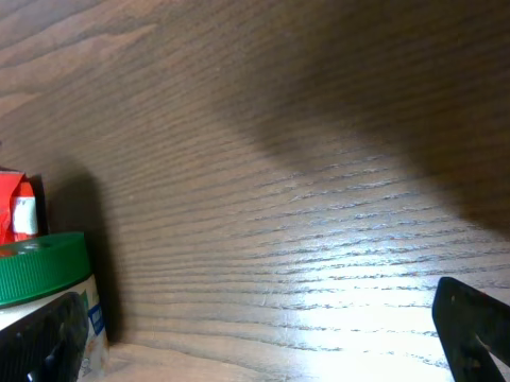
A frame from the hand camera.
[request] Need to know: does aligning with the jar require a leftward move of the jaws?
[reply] yes
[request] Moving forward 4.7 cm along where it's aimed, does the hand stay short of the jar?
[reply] yes
